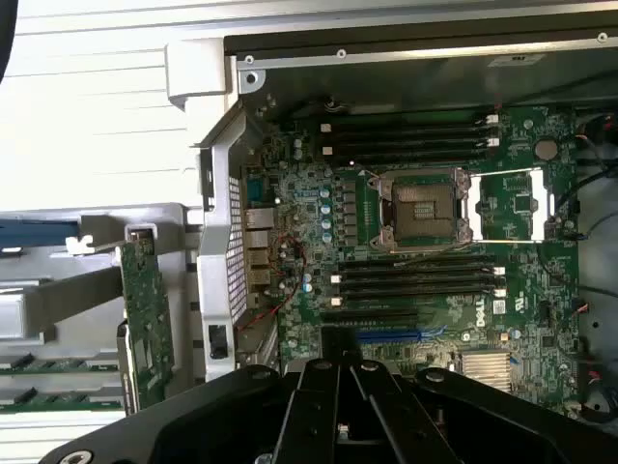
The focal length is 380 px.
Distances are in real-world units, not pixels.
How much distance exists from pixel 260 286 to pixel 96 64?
27.7 cm

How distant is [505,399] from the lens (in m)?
0.093

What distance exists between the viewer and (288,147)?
1.170 feet

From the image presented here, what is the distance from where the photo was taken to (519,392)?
1.172 feet

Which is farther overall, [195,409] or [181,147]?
[181,147]

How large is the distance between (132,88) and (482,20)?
0.323 m

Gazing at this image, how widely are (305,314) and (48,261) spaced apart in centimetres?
26.7

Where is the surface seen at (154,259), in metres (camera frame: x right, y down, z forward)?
(-0.140, 0.021, 0.346)

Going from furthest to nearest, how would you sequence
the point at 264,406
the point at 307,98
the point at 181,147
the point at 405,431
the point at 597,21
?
the point at 181,147
the point at 307,98
the point at 597,21
the point at 264,406
the point at 405,431

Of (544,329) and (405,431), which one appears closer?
(405,431)

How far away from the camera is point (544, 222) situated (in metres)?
0.302

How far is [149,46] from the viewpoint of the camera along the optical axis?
1.221 feet

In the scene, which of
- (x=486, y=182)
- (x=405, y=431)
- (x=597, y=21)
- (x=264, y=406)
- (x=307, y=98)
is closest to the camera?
(x=405, y=431)

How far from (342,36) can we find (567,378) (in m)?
0.366

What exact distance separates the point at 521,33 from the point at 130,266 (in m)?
0.310

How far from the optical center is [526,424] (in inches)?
3.26

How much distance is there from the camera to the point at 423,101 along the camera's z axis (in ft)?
1.068

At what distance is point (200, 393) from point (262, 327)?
21.6 cm

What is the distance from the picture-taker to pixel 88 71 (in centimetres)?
37.8

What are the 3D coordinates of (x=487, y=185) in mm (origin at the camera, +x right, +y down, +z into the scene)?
(165, -47, 350)

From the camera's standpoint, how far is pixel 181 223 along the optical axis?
0.379 m

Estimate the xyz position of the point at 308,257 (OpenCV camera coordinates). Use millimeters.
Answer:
(0, 20, 360)

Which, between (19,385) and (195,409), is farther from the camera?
(19,385)
